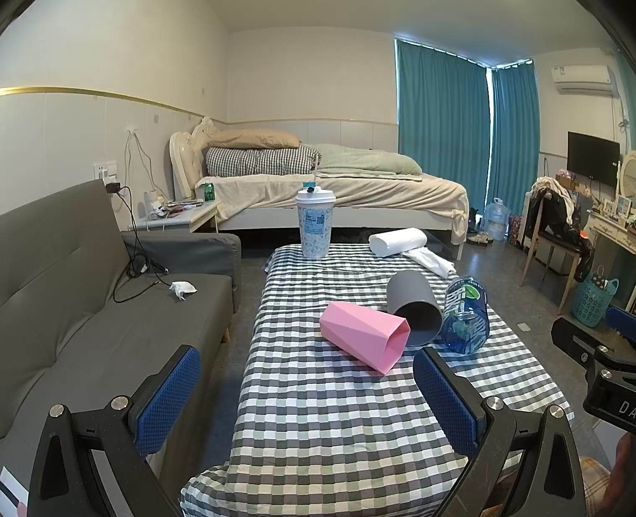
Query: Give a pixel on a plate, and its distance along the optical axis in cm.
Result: No plate visible.
Query: Point to the paper towel roll.
Result: x=397, y=242
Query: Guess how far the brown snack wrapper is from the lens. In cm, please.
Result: Brown snack wrapper not visible.
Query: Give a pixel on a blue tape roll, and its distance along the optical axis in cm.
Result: Blue tape roll not found.
Query: Where in the image do you see the checked tablecloth, and how far from the camera (in cm)?
Result: x=316, y=407, 22.3 cm
Query: Is there a grey sofa in view? Yes or no?
Result: Yes.
Query: Is the surface at x=251, y=411 located more distant from the camera compared to the tall lidded drink cup? Yes or no?
Result: No.
